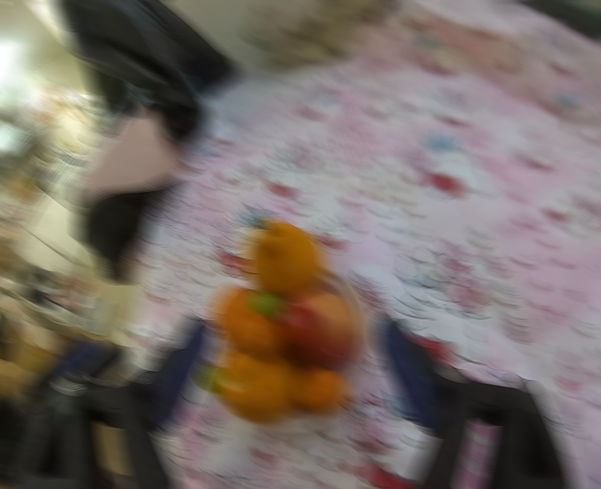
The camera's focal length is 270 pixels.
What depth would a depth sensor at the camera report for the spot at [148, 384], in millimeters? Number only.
69
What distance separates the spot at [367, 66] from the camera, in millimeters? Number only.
604
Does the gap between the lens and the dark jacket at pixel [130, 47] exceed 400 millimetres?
Yep
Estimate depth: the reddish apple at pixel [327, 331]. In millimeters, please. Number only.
232
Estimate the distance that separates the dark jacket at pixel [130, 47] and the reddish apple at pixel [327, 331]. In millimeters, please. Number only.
969
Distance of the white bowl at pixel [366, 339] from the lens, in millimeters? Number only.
253
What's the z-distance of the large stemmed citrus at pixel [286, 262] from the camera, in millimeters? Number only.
257
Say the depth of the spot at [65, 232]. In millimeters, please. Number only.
1848
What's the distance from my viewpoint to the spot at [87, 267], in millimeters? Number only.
1989
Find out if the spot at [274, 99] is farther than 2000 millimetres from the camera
Nope
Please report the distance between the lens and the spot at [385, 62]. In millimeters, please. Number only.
553
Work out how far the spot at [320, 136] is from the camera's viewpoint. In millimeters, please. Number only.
497
